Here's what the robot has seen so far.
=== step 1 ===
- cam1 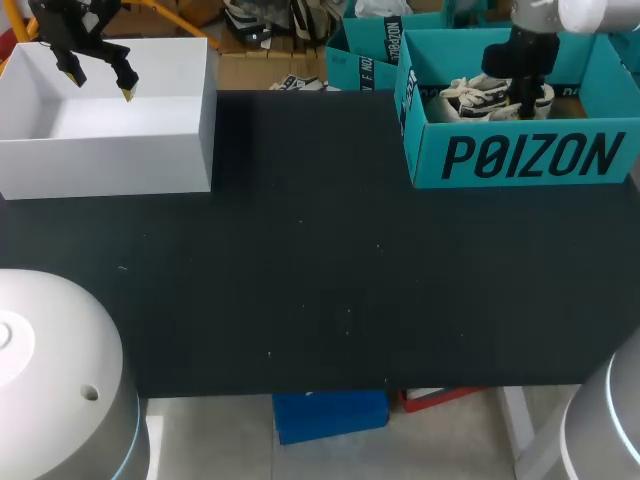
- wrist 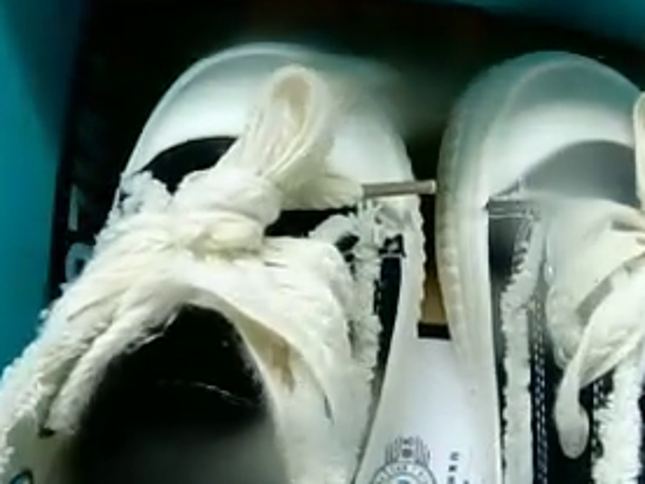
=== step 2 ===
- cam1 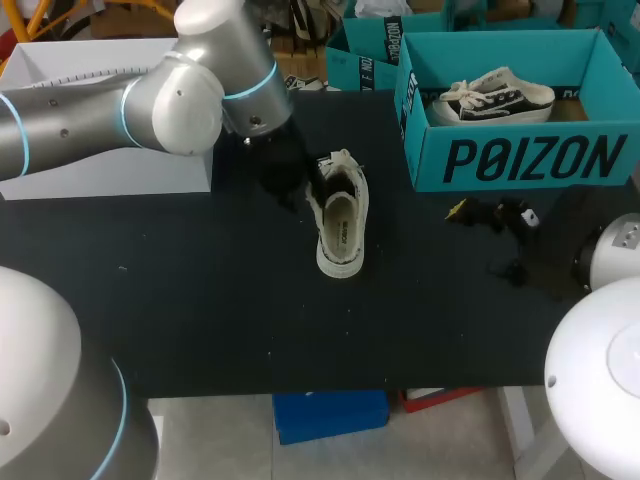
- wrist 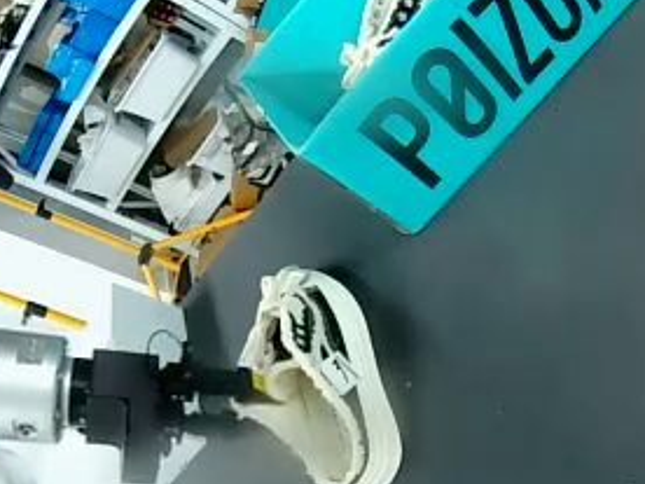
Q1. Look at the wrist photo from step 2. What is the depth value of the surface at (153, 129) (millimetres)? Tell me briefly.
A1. Approximately 2365 mm.

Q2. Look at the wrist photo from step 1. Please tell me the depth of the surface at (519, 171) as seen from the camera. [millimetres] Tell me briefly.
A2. About 126 mm from the camera.

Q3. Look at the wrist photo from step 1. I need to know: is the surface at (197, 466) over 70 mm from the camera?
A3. Yes

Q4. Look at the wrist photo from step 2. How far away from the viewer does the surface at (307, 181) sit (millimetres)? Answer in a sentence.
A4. The camera is 689 mm from the surface at (307, 181).

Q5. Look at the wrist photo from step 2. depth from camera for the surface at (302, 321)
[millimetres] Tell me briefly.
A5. Looks like 438 mm.

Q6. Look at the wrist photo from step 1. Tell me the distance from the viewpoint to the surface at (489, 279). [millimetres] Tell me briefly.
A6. Somewhere near 131 mm.

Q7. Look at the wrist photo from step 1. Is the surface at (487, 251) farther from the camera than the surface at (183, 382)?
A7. Yes

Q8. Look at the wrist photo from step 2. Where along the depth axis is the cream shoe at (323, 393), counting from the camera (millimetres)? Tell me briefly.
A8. Estimated at 383 mm.

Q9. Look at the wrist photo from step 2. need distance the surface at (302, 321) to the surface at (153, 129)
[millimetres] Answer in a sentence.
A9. The distance is about 2200 mm.

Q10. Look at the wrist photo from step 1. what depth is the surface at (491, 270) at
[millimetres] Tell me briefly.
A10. Close to 129 mm.

